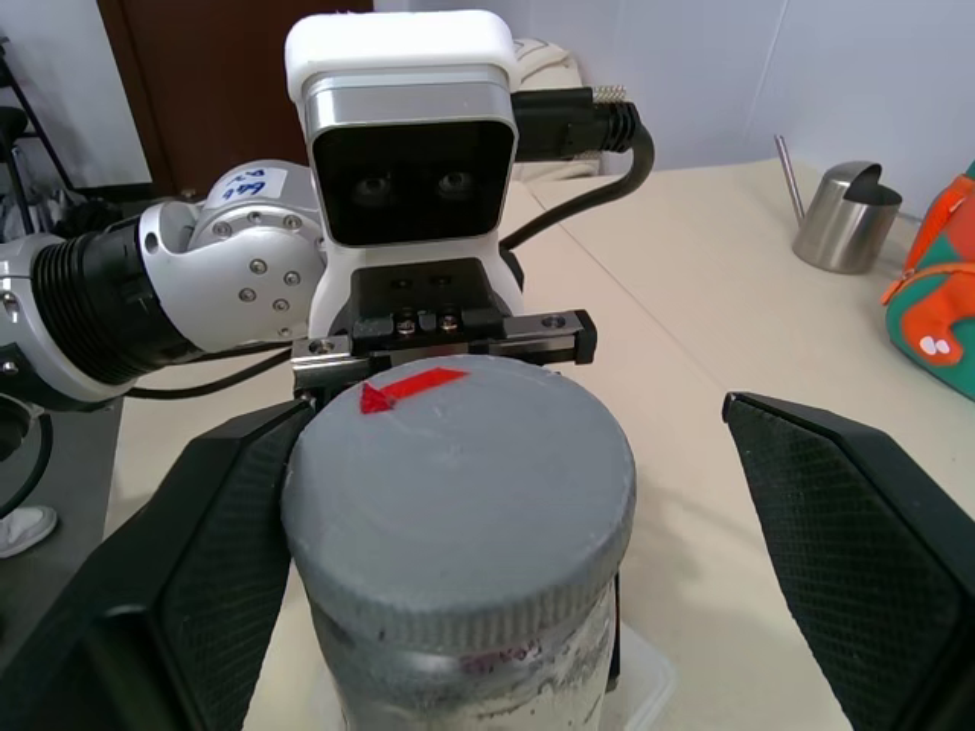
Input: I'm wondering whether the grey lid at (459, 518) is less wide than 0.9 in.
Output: no
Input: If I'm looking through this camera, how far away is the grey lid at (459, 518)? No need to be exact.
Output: 0.07 m
